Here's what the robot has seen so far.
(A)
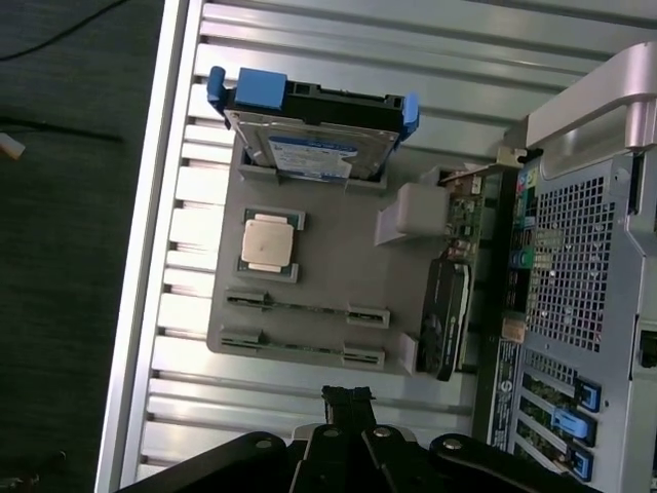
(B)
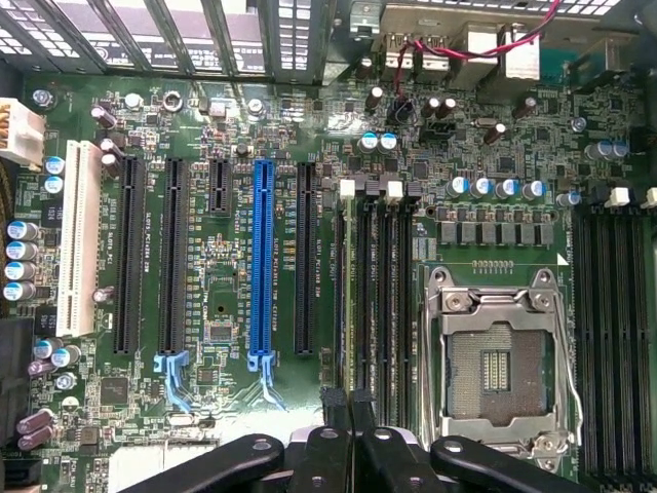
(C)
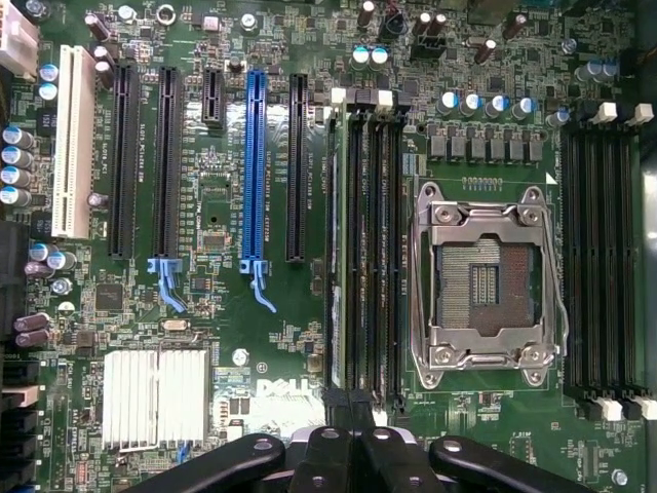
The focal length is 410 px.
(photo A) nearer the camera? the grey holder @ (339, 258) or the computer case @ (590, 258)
computer case

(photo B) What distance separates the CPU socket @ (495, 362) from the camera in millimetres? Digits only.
200

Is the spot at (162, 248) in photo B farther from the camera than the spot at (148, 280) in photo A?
No.

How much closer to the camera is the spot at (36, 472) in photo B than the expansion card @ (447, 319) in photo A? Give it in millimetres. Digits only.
125

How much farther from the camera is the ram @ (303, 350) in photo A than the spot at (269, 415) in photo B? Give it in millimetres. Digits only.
159

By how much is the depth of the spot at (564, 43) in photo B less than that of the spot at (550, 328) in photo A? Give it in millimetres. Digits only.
95

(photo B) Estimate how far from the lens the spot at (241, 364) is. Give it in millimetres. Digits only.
191

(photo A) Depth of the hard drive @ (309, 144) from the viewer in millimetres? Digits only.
265

